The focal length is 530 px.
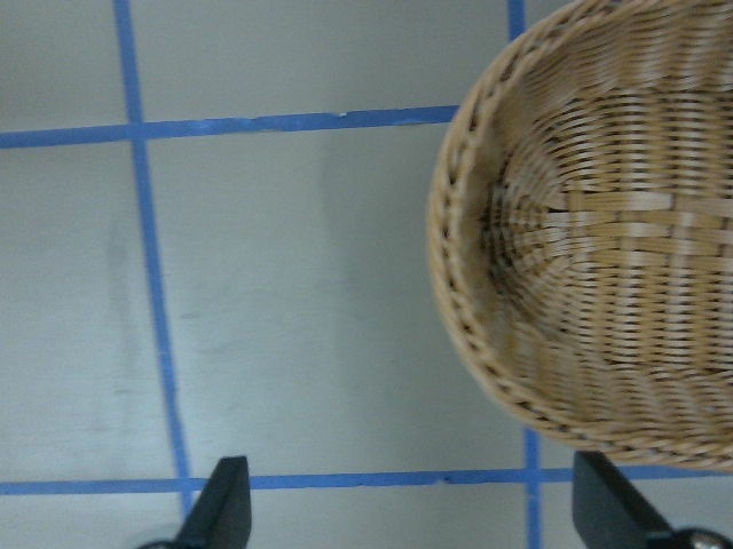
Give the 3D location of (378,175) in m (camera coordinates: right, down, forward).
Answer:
(0.006, -0.061, 0.326)

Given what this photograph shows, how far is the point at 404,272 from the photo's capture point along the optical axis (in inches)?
13.19

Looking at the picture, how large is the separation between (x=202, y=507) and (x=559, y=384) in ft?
0.753

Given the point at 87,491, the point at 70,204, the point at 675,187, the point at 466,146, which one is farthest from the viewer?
the point at 87,491

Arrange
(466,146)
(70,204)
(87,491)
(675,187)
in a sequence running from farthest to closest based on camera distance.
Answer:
1. (87,491)
2. (70,204)
3. (675,187)
4. (466,146)

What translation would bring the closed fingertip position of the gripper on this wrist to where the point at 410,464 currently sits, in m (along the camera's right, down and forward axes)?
(0.016, 0.070, 0.196)

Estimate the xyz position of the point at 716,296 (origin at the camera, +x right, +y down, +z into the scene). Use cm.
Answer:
(21.1, 1.4, 32.3)

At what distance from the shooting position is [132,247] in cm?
33.9

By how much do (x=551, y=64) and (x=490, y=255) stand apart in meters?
0.112

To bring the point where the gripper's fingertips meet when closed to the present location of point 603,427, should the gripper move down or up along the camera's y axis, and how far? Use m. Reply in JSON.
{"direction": "down", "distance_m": 0.021}

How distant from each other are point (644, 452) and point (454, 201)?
0.530ft

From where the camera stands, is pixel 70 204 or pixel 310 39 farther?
pixel 70 204

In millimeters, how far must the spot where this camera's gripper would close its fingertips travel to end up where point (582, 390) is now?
176

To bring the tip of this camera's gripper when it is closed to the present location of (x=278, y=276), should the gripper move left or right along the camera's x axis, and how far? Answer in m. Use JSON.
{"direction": "left", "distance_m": 0.069}

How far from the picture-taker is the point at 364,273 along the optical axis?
33.6 cm

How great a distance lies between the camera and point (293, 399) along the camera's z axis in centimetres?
35.2

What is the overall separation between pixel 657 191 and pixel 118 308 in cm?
34.3

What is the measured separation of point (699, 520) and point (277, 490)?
0.284m

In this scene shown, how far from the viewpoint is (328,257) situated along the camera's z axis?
336 mm

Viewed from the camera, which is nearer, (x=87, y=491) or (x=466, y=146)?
(x=466, y=146)

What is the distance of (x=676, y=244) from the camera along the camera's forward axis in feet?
1.046

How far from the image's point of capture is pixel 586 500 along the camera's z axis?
136 mm

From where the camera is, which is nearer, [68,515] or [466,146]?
[466,146]

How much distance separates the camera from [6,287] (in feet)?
1.138

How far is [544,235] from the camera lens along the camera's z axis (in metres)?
0.321

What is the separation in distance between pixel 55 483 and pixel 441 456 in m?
0.268

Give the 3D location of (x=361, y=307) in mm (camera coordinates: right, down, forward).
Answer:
(-5, 21, 340)
